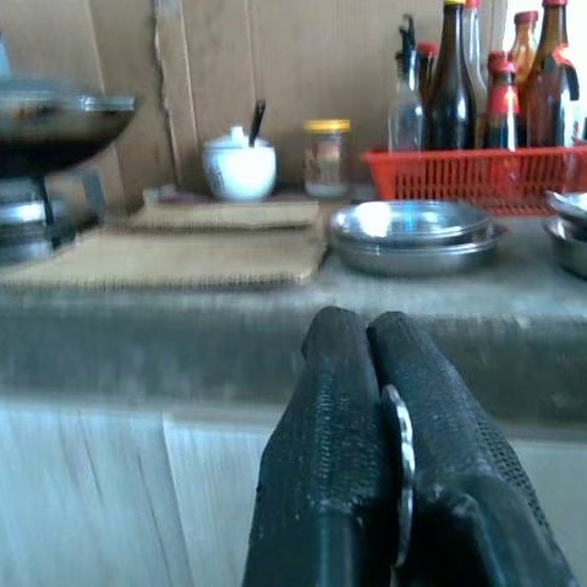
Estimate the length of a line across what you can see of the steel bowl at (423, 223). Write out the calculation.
True size ≈ 13.6 cm
Opposite edges: (330, 223), (491, 223)
Size in the image = 491 − 330 = 161 px
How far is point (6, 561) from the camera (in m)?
0.487
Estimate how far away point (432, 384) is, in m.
0.070
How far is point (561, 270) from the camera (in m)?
0.396
